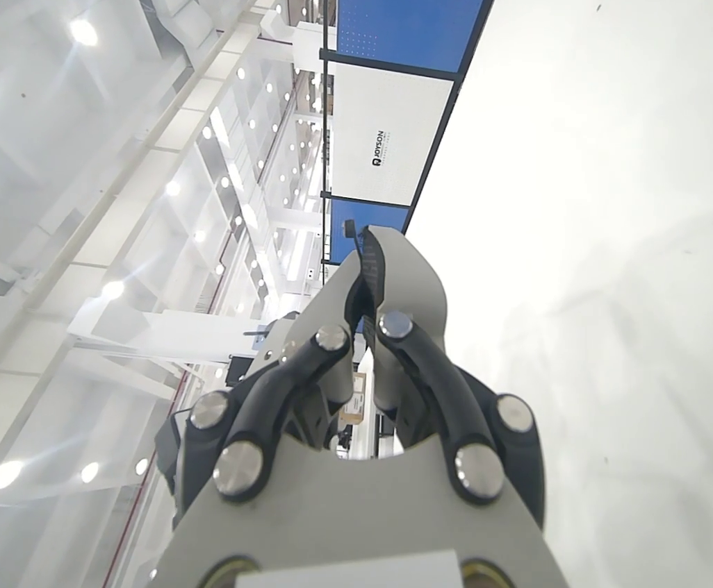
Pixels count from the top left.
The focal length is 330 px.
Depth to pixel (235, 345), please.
4.963 m.
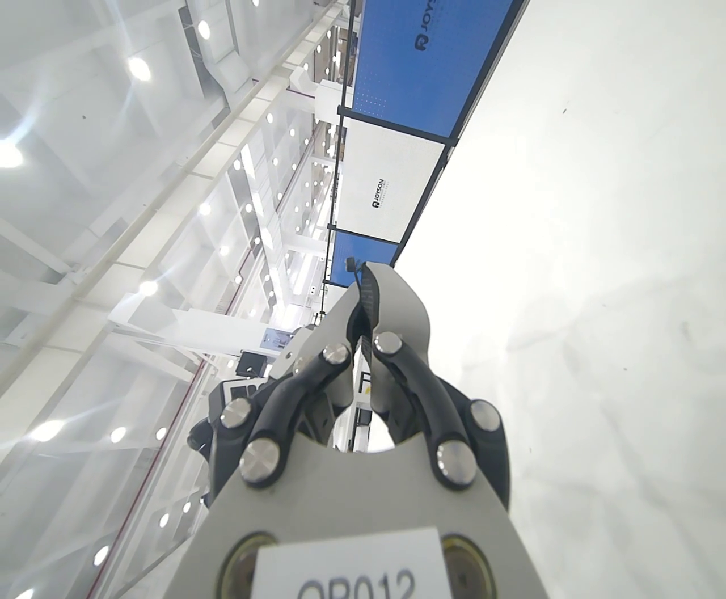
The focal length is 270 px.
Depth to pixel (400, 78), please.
1.880 m.
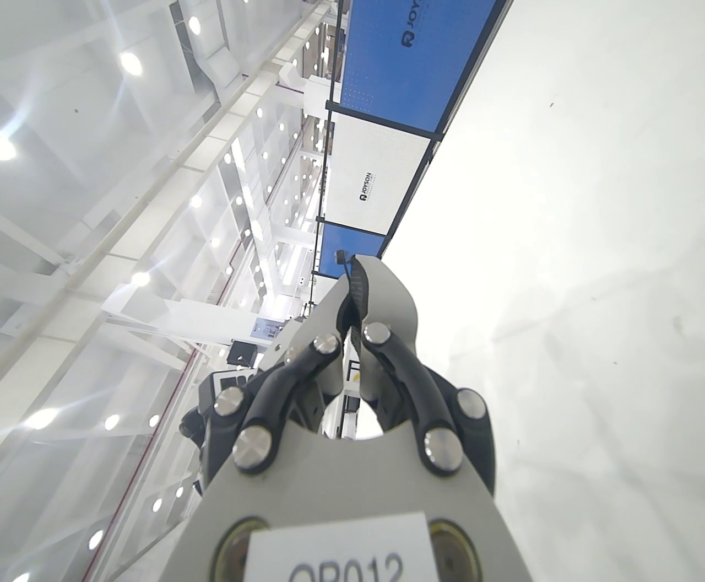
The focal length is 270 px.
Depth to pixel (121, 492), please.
4.803 m.
